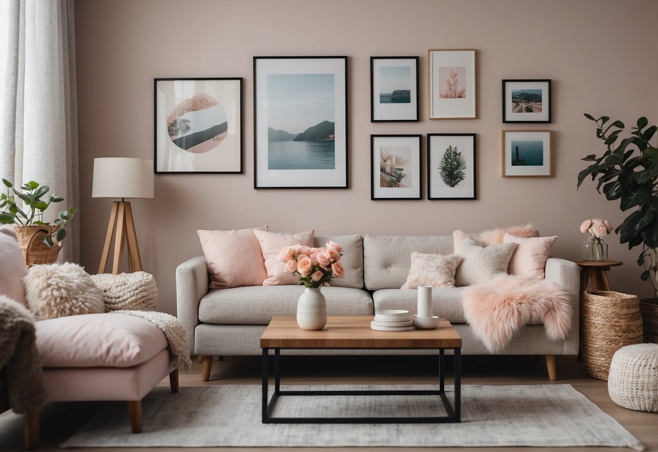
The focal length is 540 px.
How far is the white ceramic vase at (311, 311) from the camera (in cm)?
254.3
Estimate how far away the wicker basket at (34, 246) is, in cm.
308.8
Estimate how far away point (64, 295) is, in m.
2.578
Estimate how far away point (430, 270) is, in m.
3.572
